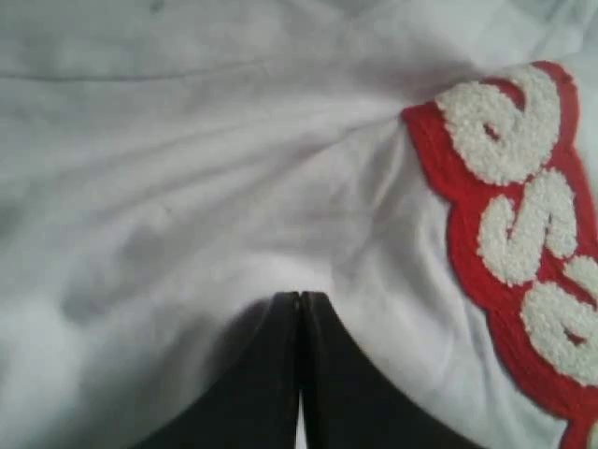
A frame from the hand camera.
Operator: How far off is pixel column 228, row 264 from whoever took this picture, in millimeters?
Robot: 131 millimeters
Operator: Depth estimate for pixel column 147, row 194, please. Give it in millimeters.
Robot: 130 millimeters
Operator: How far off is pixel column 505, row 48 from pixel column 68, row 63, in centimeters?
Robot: 15.9 centimeters
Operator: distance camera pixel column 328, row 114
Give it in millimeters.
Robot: 154 millimeters
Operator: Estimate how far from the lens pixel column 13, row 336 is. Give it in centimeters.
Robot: 11.2 centimeters
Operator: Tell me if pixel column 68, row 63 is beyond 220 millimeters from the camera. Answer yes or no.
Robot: No
